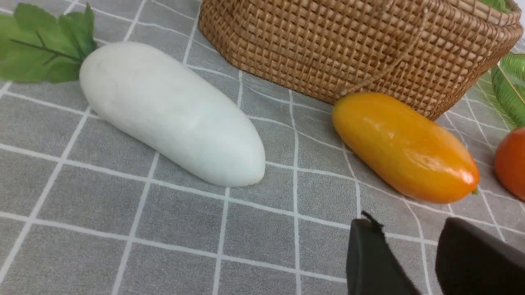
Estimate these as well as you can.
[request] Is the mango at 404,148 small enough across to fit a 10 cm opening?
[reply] Yes.
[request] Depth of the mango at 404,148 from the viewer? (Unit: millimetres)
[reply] 262 mm.
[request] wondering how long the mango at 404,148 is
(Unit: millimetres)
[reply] 118 mm.
